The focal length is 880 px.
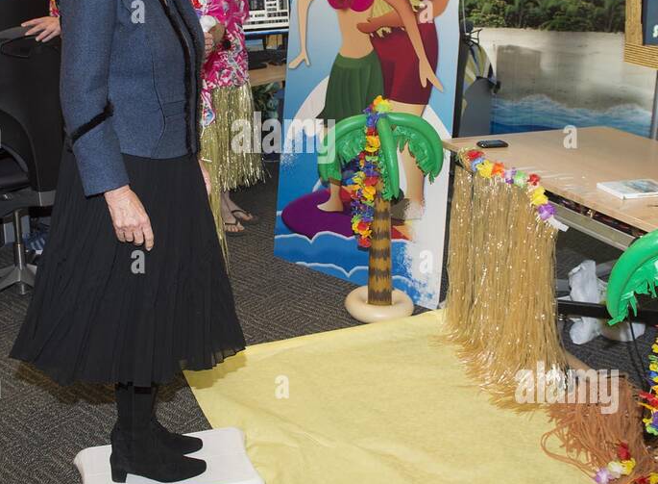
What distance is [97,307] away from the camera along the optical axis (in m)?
2.00

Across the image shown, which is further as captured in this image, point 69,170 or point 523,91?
point 523,91

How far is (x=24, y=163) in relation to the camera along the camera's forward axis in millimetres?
3308

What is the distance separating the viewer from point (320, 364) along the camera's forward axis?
10.5 feet

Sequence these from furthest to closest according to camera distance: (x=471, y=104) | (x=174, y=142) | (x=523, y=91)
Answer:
1. (x=523, y=91)
2. (x=471, y=104)
3. (x=174, y=142)

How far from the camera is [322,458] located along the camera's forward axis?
2.62 meters

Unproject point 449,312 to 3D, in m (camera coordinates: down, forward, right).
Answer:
(0.26, 3.39, 0.45)

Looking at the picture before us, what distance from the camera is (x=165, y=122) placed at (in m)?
1.94

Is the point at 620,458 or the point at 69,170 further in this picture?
the point at 620,458

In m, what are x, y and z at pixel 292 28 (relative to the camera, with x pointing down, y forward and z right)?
(-0.93, 3.81, -0.16)

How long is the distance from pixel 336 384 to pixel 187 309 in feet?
3.57

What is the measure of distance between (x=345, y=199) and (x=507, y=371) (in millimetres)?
1180

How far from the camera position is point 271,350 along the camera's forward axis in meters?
3.27

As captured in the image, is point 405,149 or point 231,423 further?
point 405,149

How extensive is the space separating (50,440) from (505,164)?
1709 millimetres

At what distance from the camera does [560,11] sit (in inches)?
231

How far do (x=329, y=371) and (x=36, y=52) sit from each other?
61.0 inches

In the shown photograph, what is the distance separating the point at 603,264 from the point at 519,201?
1.23 meters

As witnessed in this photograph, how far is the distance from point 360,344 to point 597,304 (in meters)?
0.89

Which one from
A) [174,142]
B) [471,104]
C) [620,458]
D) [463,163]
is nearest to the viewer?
[174,142]

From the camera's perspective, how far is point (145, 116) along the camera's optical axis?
6.25 feet

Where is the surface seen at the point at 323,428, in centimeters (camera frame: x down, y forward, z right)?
(57, 277, -2)

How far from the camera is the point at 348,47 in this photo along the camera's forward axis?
362 cm
